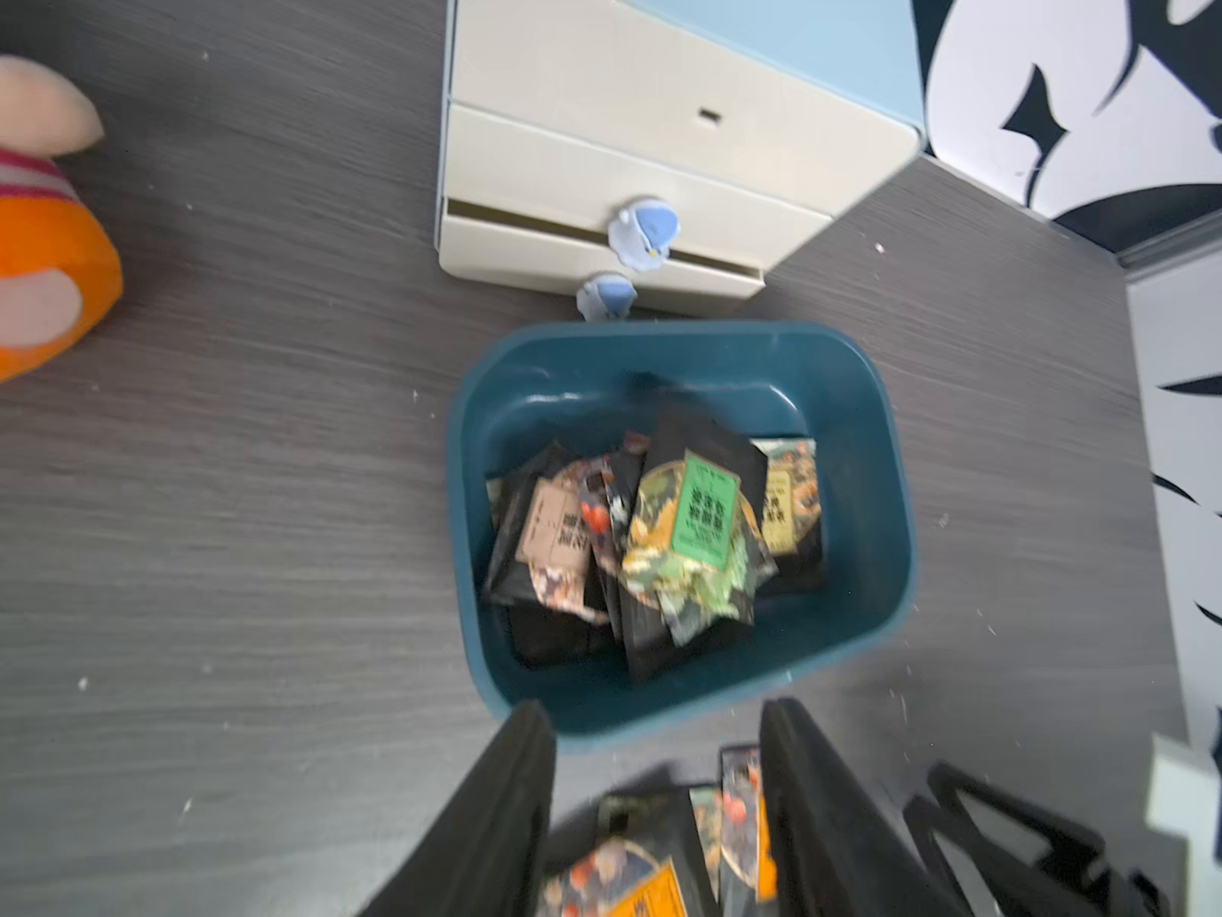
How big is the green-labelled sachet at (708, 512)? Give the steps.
True span ~ 4.6 cm
Edge pixels: (699, 560), (717, 467)
Span in the image = sqrt((717 - 699)**2 + (560 - 467)**2) = 95 px
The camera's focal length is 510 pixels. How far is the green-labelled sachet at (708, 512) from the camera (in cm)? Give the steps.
Depth = focal length * true span / span in the image = 510 * 4.6 / 95 = 24.7 cm
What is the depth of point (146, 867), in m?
0.191
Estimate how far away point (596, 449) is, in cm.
29.0
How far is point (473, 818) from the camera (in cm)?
7.0
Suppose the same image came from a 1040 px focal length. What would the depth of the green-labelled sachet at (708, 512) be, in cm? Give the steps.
Depth = focal length * true span / span in the image = 1040 * 4.6 / 95 = 50.4 cm
